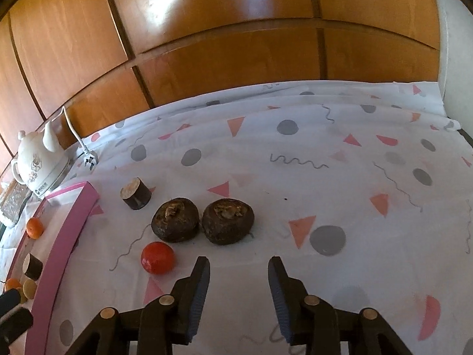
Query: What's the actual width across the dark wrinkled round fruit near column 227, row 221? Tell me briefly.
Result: The dark wrinkled round fruit near column 227, row 221: about 4.2 centimetres.
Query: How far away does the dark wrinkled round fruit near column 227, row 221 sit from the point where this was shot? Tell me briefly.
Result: 16.0 centimetres.
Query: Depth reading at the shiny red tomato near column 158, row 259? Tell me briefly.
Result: Somewhere near 14.6 centimetres.
